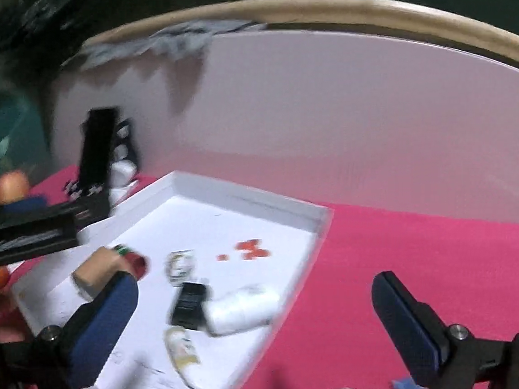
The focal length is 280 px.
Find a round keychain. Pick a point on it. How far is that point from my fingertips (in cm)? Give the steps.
Where the fingertips would meet: pixel (256, 267), depth ≈ 12.9 cm
Round keychain: pixel (180, 265), depth ≈ 28.9 cm
Forward = object depth − fingertip depth = 28.9 − 12.9 = 16.0 cm
Right of the fingertips ≈ -8.1 cm
Down from the fingertips ≈ 4.5 cm
Total distance = √(forward² + right² + down²) = √(16.0² + (-8.1)² + 4.5²) = 18.5 cm
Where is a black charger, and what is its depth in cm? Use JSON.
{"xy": [189, 303], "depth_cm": 23.5}
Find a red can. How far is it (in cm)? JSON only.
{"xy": [133, 261], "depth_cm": 27.5}
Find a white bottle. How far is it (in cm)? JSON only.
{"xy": [242, 308], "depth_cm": 22.0}
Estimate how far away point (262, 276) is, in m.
0.295
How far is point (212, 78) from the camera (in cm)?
39.0
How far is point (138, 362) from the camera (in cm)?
19.8
